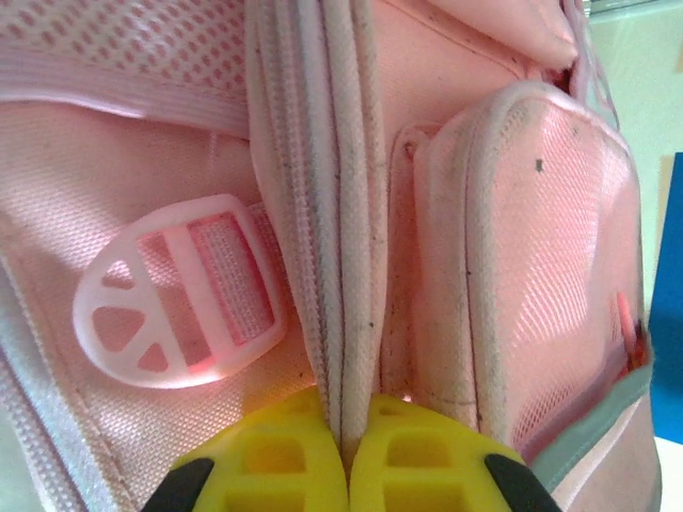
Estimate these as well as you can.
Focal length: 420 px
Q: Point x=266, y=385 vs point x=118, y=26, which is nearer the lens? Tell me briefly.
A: Point x=118, y=26 is nearer.
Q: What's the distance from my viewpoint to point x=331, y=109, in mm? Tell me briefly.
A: It's roughly 71 mm from the lens.
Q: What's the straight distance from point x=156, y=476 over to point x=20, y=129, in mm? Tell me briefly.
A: approx 70 mm
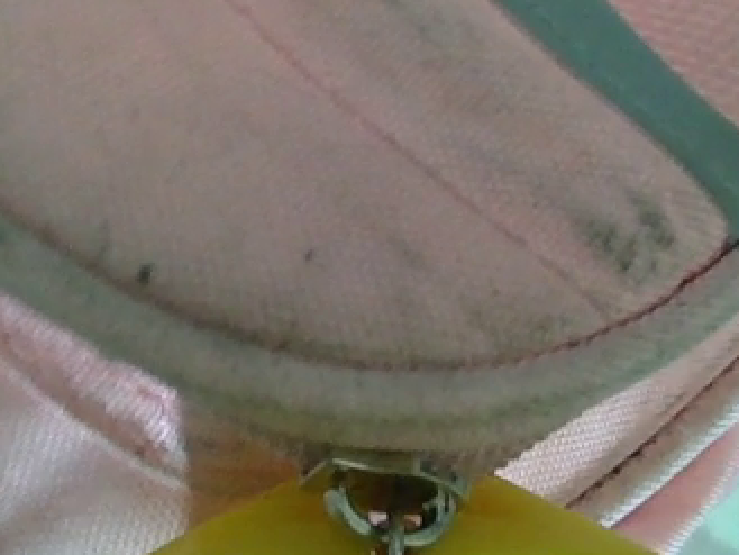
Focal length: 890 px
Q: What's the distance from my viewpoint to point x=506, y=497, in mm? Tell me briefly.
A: It's roughly 84 mm from the lens.
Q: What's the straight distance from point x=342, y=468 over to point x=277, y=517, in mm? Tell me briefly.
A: approx 11 mm
